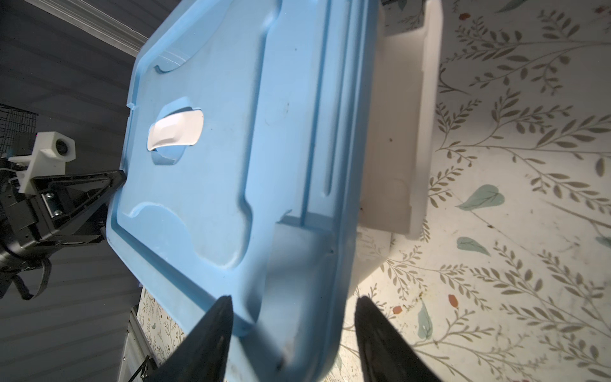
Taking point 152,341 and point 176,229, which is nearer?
point 176,229

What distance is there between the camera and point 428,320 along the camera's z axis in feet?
0.650

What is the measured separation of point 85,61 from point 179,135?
24.01 inches

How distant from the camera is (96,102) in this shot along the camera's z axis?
1.814 feet

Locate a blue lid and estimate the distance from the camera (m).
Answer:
(231,149), 0.123 m

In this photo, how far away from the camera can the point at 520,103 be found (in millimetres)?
177

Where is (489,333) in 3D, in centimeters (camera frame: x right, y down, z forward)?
(15.6, 11.0, 17.0)

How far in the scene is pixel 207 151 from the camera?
140 millimetres

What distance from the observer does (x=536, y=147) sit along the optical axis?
6.60 inches

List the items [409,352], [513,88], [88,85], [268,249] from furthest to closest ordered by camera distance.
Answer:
[88,85]
[513,88]
[268,249]
[409,352]

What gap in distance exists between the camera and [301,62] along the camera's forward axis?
97mm

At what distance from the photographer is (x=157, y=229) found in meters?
0.183

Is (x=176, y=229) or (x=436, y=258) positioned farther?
(x=436, y=258)

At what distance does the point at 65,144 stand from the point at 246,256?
0.356 m

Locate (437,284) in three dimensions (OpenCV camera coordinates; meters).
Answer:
(0.132, 0.085, 0.197)

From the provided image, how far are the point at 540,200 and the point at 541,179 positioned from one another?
15 millimetres

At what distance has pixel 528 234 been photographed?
0.164 metres

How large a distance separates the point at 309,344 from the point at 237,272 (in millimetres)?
52
